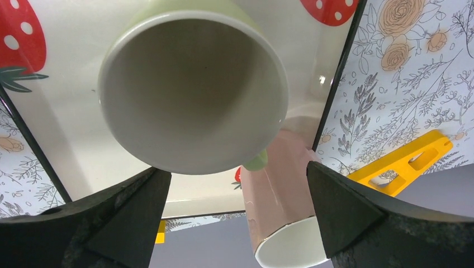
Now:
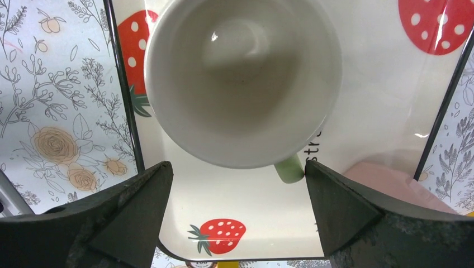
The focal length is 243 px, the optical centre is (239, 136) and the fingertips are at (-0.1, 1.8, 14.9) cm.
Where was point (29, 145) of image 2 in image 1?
out of view
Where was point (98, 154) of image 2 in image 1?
out of view
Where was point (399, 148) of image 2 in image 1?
[302, 115]
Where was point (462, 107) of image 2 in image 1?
[358, 76]
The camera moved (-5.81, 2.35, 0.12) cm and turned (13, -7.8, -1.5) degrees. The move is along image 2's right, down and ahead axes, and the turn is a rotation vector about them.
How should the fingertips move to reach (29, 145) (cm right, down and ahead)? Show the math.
Match in image 1: out of view, so can't triangulate
Depth ≈ 22.3 cm
Right of the camera ≈ -19.6 cm
Down from the camera ≈ 0.8 cm
Offset = (right, down, depth) - fingertips = (-19.6, 0.8, 22.3) - (-0.1, 1.8, 14.9) = (-19.5, -1.0, 7.4) cm
Between the fingers? no
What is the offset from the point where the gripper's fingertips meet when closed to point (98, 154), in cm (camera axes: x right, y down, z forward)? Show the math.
Match in image 1: out of view, so can't triangulate
Depth ≈ 23.0 cm
Right of the camera ≈ -13.5 cm
Down from the camera ≈ 1.7 cm
Offset = (right, down, depth) - fingertips = (-13.5, 1.7, 23.0) - (-0.1, 1.8, 14.9) = (-13.4, -0.1, 8.1) cm
Between the fingers? no
